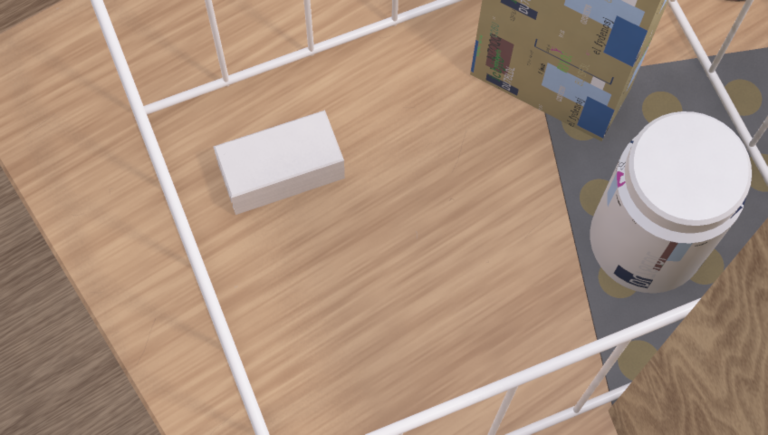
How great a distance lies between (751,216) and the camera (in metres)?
0.741

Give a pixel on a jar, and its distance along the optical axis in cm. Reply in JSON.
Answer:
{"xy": [670, 201], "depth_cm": 62.6}

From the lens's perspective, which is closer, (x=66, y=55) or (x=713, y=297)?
(x=713, y=297)

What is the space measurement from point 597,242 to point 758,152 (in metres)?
0.114

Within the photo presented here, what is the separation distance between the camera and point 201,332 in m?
0.717

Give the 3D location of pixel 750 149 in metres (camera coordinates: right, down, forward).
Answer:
(0.206, -0.038, 0.749)

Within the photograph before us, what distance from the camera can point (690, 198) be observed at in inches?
24.68

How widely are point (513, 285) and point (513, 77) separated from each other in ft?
0.381

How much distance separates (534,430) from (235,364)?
0.211 meters

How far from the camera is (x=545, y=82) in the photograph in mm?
728

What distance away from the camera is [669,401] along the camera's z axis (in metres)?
0.588

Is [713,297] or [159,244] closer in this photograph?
[713,297]

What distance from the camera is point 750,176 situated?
63.2 cm

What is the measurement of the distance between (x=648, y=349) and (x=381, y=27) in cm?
23.8

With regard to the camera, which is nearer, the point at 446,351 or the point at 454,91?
the point at 446,351

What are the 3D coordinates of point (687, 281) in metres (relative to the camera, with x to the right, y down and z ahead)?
(0.166, 0.035, 0.728)

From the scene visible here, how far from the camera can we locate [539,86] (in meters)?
0.736

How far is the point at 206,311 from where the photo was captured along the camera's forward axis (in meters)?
0.721
